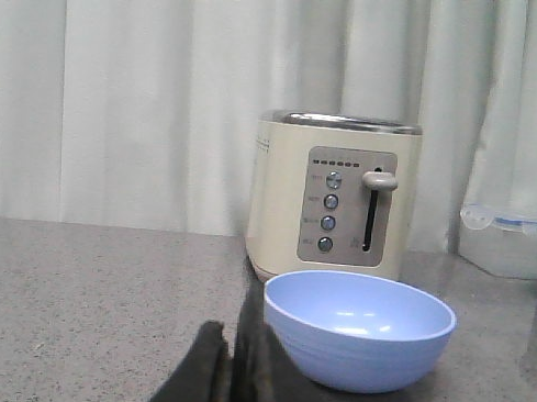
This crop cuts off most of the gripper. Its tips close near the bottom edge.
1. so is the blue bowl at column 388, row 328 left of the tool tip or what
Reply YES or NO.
NO
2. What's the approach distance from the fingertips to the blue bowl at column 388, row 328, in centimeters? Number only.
27
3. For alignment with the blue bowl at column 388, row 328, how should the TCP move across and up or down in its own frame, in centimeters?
right by 12, down by 14
